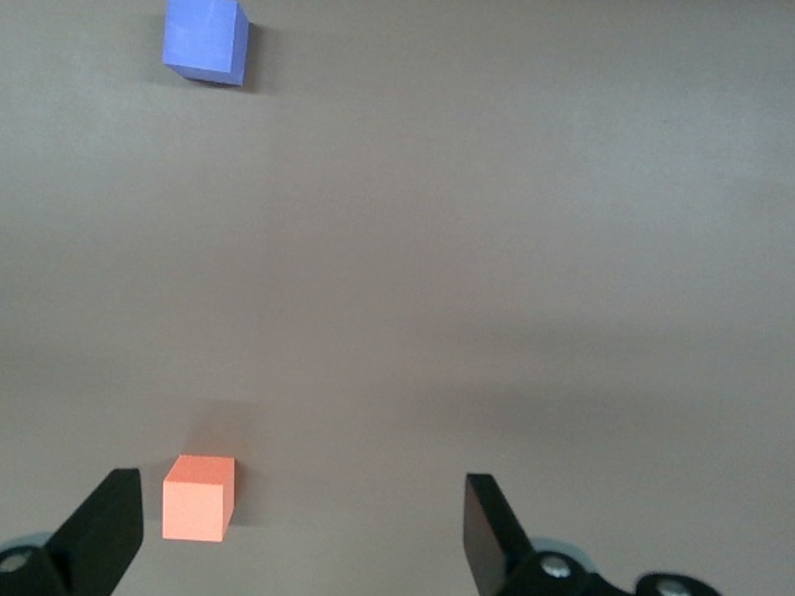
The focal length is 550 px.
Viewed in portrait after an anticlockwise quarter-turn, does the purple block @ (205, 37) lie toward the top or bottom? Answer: Bottom
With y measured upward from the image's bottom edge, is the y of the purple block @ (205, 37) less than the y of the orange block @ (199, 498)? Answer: No
